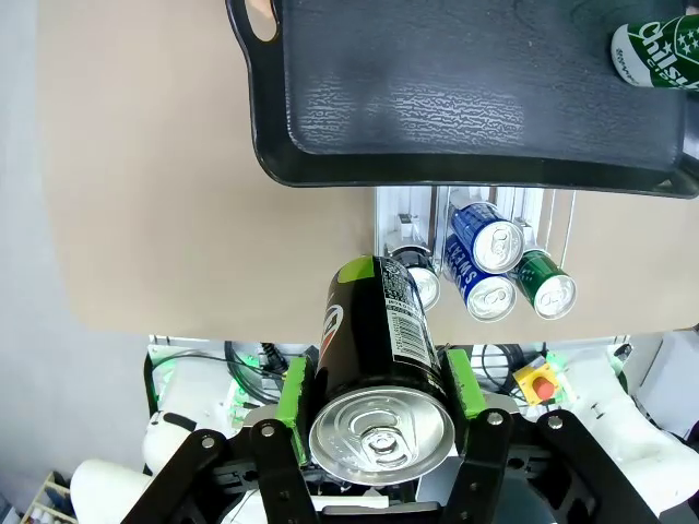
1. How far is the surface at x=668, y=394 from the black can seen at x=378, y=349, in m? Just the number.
2.266
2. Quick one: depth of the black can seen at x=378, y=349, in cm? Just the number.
13.6
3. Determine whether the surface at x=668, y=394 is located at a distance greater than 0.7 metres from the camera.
Yes.
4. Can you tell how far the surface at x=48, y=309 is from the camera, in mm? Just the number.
1637
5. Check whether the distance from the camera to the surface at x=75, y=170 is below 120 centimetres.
Yes.
